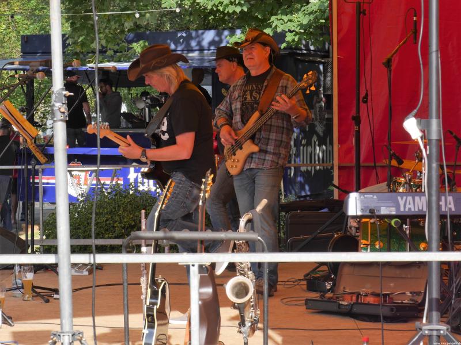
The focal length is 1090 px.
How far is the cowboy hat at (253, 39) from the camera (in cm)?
755.0
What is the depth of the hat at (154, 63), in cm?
630.0
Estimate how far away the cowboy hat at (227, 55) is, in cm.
850.0
